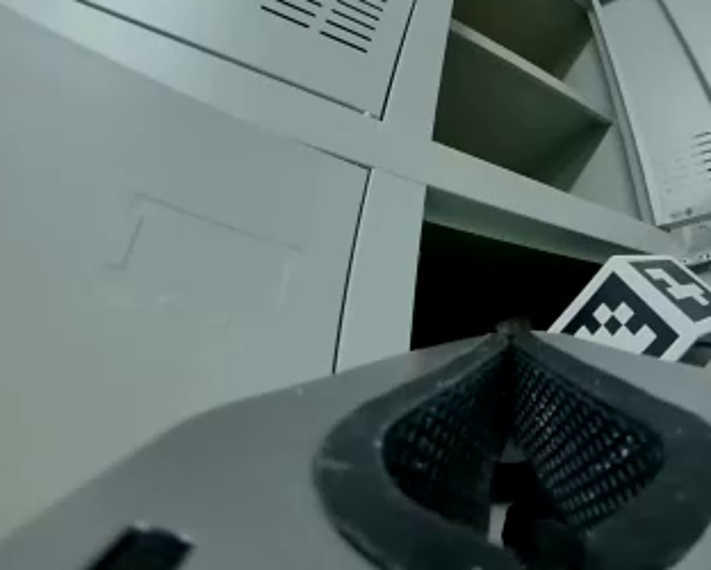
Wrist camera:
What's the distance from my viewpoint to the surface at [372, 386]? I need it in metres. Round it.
0.09
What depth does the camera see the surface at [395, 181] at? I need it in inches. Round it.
7
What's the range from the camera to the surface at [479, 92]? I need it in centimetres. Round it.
35
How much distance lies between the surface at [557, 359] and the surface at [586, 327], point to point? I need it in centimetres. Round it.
10
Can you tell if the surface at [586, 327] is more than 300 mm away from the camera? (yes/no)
no
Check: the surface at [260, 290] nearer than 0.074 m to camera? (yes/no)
no
